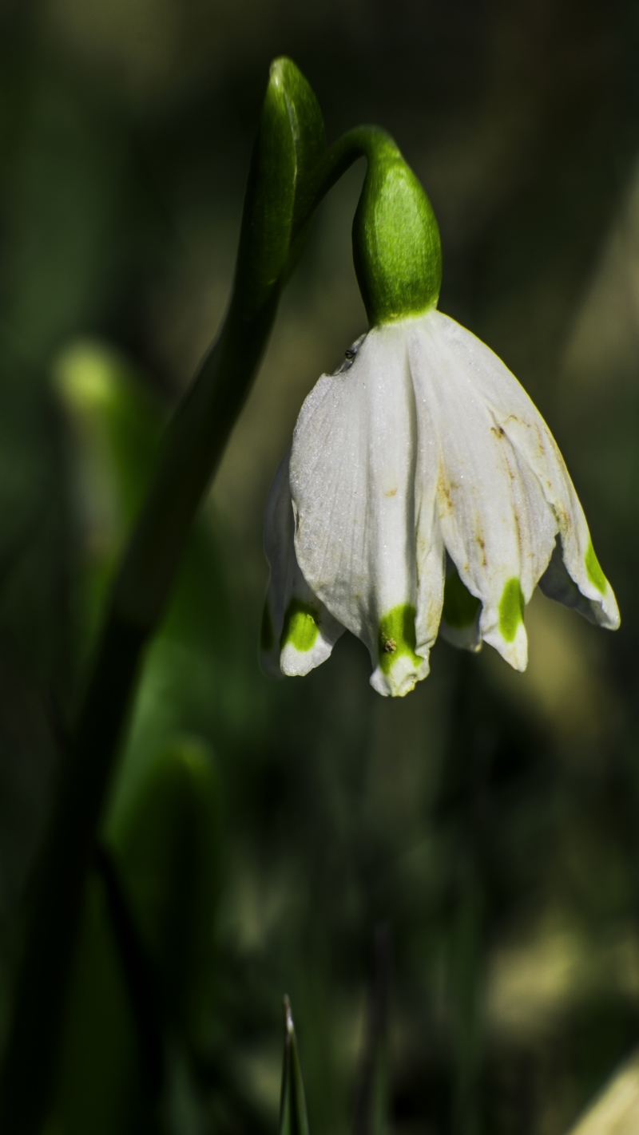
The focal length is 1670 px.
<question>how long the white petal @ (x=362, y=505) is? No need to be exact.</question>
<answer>about 2 cm</answer>
